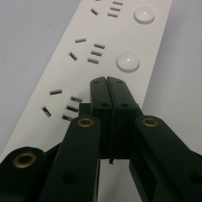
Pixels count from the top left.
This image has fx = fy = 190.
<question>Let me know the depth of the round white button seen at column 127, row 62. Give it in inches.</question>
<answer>Somewhere near 4.8 in.</answer>
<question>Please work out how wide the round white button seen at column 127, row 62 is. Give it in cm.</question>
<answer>About 1.4 cm, judging by the image.</answer>
